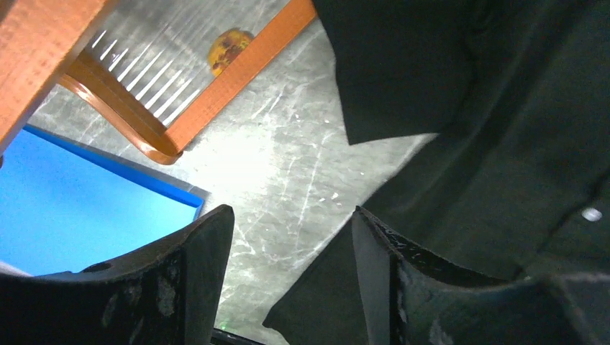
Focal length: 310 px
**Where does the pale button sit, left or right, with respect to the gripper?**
right

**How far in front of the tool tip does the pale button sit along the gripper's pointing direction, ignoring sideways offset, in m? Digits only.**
0.074

